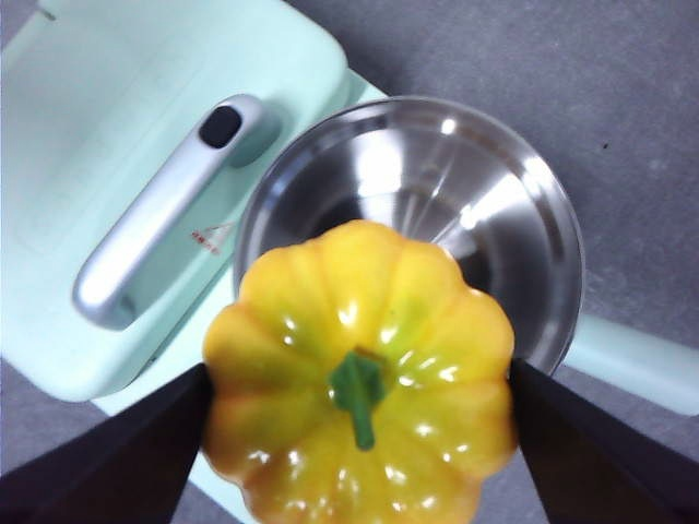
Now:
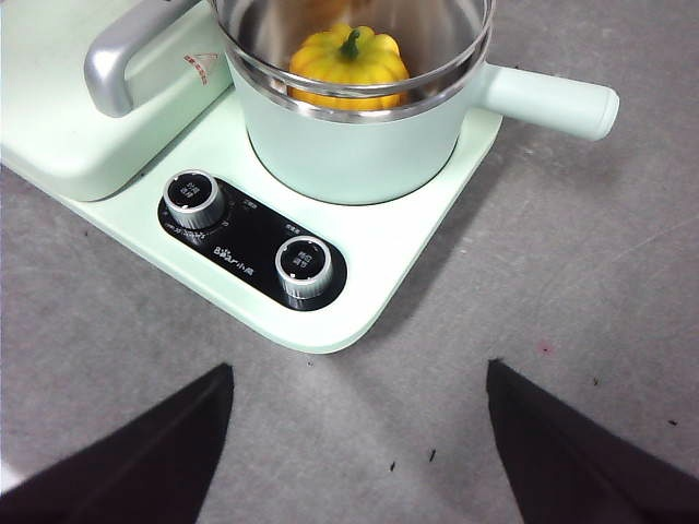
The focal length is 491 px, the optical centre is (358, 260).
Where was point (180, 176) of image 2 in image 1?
hidden
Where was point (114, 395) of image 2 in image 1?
out of view
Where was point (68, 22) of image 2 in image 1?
[43, 161]
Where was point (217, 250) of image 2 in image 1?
hidden
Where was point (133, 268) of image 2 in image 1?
hidden
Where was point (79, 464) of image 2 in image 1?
on the gripper
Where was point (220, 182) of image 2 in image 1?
hidden
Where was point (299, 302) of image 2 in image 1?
out of view
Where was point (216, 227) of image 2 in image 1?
hidden
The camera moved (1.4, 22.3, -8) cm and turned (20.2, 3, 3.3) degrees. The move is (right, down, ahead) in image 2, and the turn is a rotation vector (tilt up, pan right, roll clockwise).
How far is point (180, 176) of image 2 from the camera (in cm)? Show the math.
In image 1: hidden, so can't triangulate
Depth: about 30.8 cm
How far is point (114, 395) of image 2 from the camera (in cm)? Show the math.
In image 1: out of view, so can't triangulate
Depth: about 32.2 cm
